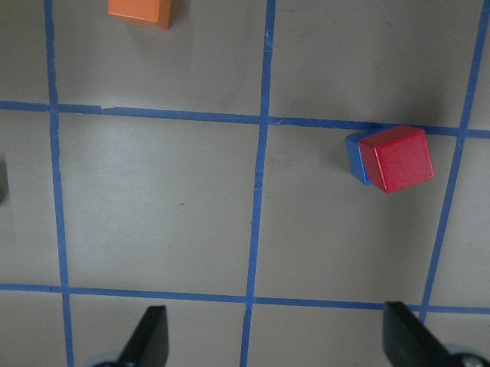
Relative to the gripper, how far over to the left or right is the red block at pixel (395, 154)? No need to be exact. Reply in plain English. Roughly 0.13m to the right for the red block at pixel (395, 154).
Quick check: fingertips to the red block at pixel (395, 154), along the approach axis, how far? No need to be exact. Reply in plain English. About 0.18m along the axis.
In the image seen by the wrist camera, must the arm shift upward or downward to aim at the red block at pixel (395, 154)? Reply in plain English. Go up to aim at the red block at pixel (395, 154).
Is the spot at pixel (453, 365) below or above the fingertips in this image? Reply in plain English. The spot at pixel (453, 365) appears below the fingertips in the image.
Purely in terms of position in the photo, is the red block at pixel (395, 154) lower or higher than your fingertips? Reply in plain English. The red block at pixel (395, 154) is higher in the photo.
